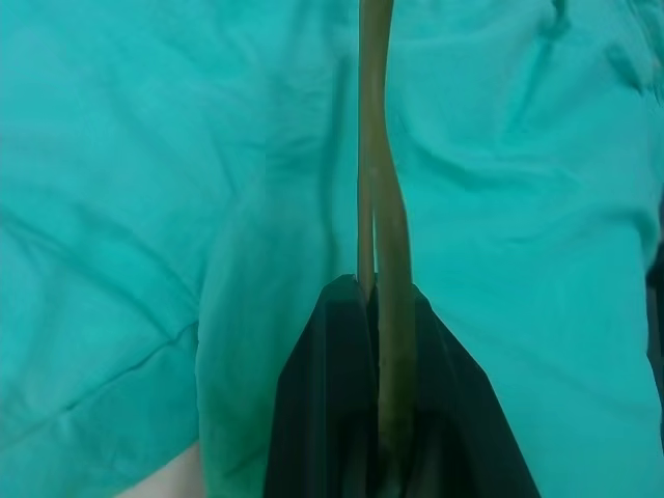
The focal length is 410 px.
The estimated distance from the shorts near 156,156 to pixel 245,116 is 38 mm.
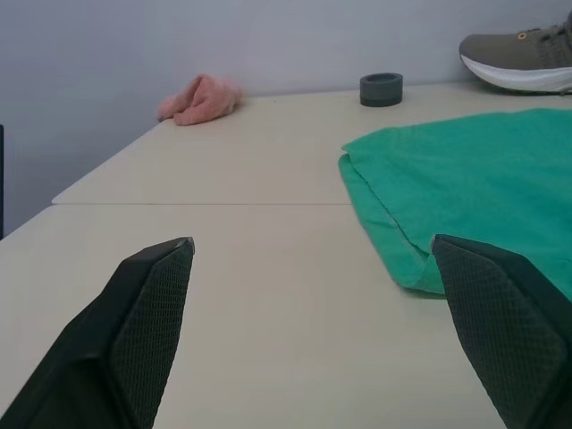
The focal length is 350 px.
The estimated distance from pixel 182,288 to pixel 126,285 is 25 mm.
